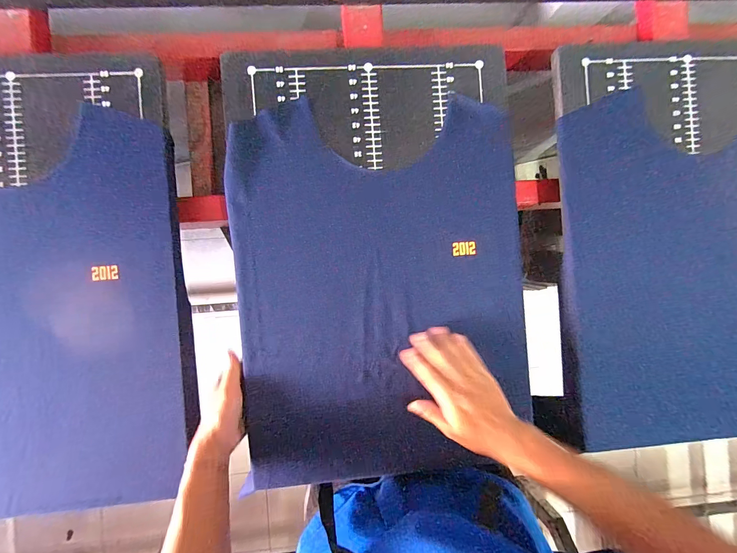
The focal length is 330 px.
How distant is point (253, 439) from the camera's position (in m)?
0.45

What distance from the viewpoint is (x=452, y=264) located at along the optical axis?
0.47 metres

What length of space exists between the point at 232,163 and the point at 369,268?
0.751 feet

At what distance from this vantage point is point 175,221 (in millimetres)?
448

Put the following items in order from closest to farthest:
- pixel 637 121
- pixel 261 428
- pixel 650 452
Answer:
pixel 261 428
pixel 637 121
pixel 650 452

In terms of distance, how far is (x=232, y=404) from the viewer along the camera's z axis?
1.448 ft

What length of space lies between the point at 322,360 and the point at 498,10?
28.12 inches

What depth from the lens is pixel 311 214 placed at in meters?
0.46

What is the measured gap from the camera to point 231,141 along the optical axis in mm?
430

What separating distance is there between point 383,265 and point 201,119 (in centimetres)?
39.3

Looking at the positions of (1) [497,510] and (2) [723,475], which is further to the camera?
(2) [723,475]

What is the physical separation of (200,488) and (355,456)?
18.8cm

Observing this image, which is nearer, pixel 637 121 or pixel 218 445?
pixel 218 445

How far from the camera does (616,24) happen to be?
0.55m

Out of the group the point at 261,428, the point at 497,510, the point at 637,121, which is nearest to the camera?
the point at 497,510

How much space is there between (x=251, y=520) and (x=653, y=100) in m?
1.69

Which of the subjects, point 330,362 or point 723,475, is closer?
point 330,362

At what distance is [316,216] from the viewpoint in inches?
18.21

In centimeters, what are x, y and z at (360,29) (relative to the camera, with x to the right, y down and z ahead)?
(-1.2, -36.0, 47.9)

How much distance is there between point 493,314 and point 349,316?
0.20m

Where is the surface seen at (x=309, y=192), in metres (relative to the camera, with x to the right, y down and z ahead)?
(-0.083, -0.117, 0.460)

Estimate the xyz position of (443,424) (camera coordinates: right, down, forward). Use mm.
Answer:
(96, 191, 422)

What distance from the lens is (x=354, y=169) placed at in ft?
1.50
